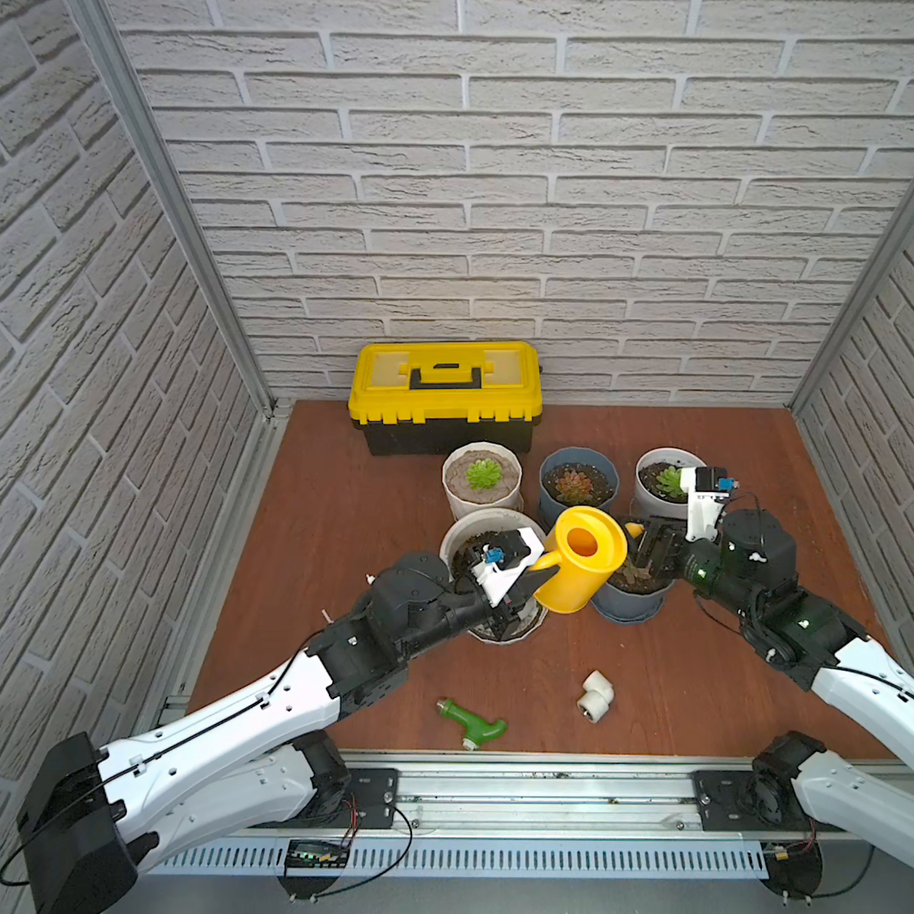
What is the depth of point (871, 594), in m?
1.020
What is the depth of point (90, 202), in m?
0.729
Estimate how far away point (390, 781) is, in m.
0.764
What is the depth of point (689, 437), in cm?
118.5
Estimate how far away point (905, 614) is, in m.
0.936
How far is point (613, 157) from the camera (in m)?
0.865
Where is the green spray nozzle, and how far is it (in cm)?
(476, 732), 79.9 cm
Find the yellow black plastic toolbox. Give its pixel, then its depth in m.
(408, 398), 1.017 m
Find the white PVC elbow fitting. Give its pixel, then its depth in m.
(598, 693), 0.821 m
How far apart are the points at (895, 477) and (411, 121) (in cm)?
98.0
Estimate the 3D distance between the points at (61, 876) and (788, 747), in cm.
72.3
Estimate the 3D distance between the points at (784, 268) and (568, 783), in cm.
93.7
